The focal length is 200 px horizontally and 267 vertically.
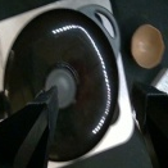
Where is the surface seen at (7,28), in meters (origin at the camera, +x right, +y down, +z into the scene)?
(-0.112, -0.061, 0.292)

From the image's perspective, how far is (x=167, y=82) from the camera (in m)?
0.308

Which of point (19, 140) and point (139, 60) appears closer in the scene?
point (19, 140)

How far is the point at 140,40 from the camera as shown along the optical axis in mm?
290

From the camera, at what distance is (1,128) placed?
3.54 inches

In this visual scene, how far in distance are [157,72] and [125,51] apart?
5.7 cm

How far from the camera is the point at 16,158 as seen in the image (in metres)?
0.074

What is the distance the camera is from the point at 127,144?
316 mm

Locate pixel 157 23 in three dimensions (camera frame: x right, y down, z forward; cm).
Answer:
(11.7, -7.2, 31.7)

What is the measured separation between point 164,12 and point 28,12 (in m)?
0.213

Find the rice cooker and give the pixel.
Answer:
(59, 85)

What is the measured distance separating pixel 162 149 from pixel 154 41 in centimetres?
19.3

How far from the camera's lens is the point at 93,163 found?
0.312 m

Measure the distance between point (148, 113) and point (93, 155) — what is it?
206 mm

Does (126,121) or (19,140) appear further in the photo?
(126,121)

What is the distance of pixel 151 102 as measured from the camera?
11.2 centimetres

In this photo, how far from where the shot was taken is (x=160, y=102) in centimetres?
10.8
